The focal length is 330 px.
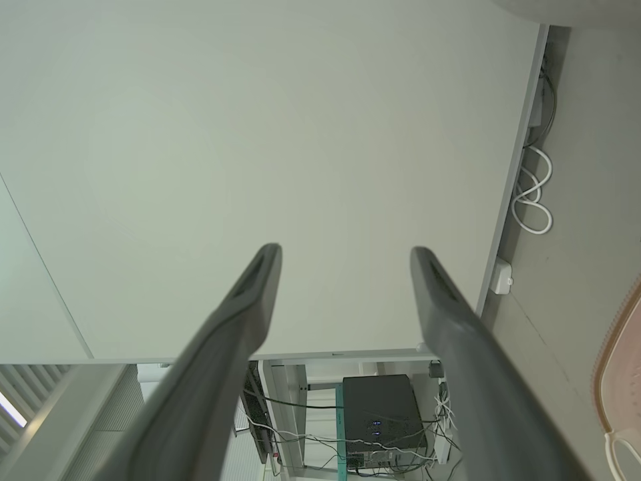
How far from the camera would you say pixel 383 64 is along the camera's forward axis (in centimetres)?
62.0

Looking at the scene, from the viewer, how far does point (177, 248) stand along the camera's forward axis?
83.0cm

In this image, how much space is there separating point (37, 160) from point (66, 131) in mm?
104

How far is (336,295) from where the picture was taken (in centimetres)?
91.0

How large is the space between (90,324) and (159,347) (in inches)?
7.63

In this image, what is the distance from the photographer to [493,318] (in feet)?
3.252

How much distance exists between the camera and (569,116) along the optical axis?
61.5 centimetres

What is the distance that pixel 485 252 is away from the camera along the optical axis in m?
0.835

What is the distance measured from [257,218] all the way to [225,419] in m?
0.736

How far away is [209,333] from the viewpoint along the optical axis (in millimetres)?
76

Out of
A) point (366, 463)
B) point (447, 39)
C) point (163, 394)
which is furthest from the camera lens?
point (366, 463)

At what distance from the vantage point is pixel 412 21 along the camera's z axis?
58.2 centimetres

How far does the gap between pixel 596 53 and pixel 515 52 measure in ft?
0.463

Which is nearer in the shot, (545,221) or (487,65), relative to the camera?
(487,65)

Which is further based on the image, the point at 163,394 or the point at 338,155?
the point at 338,155

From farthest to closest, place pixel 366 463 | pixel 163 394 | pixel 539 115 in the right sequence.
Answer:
pixel 366 463 → pixel 539 115 → pixel 163 394

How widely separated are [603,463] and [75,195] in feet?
3.980

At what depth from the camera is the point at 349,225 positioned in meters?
0.798

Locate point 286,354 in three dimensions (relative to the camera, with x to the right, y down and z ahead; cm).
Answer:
(-10.6, 35.3, 102.5)

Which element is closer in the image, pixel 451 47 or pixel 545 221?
pixel 451 47

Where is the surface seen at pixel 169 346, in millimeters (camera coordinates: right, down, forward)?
(-445, 314, 1000)

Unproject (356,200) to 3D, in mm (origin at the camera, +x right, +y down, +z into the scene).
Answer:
(84, -93, 764)

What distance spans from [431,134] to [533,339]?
57.8 cm
